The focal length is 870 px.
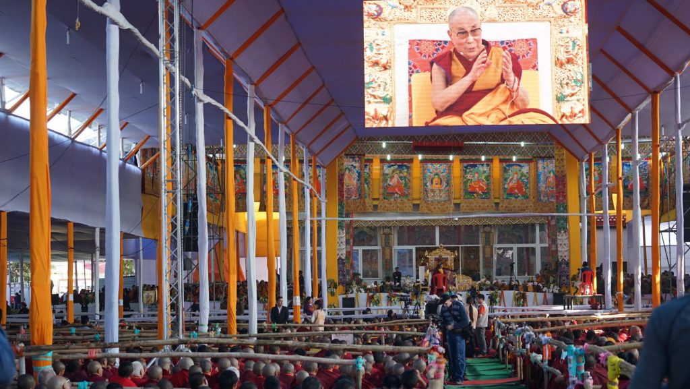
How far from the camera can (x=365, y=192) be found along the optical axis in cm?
3934

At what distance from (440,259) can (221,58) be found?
71.2ft

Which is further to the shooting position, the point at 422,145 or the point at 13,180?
the point at 422,145

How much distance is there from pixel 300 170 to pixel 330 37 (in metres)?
18.3

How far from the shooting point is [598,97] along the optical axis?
27.8 m

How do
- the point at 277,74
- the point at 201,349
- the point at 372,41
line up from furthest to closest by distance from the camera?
the point at 277,74 → the point at 372,41 → the point at 201,349

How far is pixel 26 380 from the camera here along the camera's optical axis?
766cm

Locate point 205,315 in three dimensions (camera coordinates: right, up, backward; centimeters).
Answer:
(-267, -231, -1670)

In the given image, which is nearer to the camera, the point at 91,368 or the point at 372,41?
the point at 91,368

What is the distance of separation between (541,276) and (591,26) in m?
17.3

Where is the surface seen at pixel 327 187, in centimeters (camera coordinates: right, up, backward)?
(-79, 33, -3866)

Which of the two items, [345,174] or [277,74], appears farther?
[345,174]

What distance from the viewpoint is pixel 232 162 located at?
18484mm

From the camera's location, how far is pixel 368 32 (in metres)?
19.6

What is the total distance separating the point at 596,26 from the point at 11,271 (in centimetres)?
4050

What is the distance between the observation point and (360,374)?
865 cm

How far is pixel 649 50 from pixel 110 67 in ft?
50.6

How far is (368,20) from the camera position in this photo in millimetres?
19625

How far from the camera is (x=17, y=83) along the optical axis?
2475 cm

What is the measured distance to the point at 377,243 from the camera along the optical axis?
4091 centimetres

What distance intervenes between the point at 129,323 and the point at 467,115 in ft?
30.3

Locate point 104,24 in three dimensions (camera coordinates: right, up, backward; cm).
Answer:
(-566, 400, -2055)

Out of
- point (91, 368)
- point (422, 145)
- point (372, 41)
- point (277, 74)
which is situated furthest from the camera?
point (422, 145)
